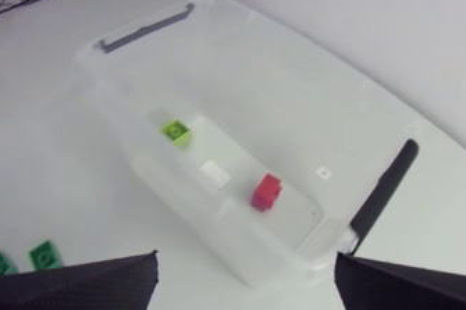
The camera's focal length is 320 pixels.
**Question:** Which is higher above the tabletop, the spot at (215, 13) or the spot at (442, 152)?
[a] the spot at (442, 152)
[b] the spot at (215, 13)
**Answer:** [b]

